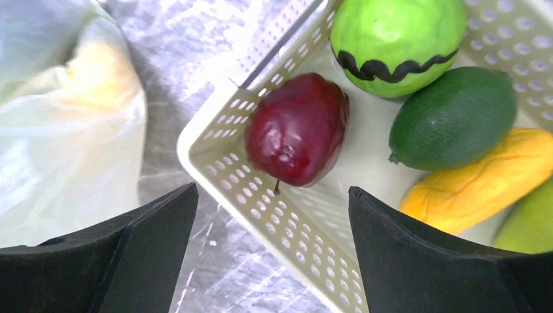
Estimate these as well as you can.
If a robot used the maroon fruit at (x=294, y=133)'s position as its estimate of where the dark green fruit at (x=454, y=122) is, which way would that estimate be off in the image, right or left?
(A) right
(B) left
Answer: (B) left
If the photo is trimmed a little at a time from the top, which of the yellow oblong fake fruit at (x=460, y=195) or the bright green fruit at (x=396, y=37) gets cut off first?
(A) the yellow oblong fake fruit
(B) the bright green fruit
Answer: (B) the bright green fruit
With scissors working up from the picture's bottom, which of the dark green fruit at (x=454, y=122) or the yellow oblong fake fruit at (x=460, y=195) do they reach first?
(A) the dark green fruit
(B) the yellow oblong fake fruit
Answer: (B) the yellow oblong fake fruit
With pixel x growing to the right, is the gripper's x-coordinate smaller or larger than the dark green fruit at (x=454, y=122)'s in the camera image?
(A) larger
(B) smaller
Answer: (B) smaller
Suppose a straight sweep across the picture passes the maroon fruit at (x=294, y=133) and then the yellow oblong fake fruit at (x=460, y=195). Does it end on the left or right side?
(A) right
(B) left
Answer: (A) right
